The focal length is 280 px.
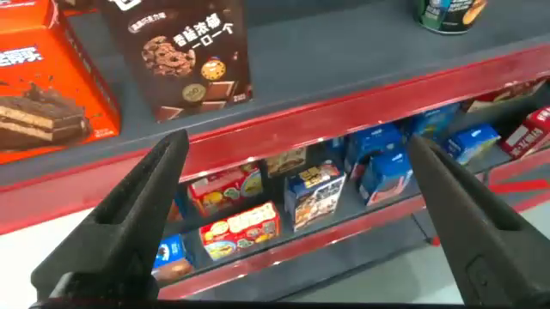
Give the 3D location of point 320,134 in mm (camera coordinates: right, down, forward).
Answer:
(43, -23, 277)

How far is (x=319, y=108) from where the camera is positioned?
264 millimetres

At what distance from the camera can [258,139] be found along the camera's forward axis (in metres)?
0.26

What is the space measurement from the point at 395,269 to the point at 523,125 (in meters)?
0.56

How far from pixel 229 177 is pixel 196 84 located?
36.8cm

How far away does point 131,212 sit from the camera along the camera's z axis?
81 mm

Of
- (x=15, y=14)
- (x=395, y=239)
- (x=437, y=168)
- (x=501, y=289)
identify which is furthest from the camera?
(x=395, y=239)

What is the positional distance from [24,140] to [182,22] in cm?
15.1

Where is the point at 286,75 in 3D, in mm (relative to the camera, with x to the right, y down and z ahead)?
(10, -82, 281)

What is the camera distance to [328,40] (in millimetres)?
317

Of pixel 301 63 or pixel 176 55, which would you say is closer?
pixel 176 55

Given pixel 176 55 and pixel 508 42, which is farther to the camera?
pixel 508 42

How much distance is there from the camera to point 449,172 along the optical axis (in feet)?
0.33

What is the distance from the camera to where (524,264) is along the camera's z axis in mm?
69

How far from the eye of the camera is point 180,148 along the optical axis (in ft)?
0.39

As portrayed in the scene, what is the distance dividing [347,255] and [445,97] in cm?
71.9

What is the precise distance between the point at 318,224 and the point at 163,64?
48.5 centimetres

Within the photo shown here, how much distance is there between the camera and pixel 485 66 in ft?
0.97

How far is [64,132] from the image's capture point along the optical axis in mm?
217

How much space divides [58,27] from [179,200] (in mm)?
474

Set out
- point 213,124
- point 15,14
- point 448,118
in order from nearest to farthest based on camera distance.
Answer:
1. point 15,14
2. point 213,124
3. point 448,118

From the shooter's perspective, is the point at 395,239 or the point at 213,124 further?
the point at 395,239

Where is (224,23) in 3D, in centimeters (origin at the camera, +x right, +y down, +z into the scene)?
(-3.6, -9.4, 19.6)
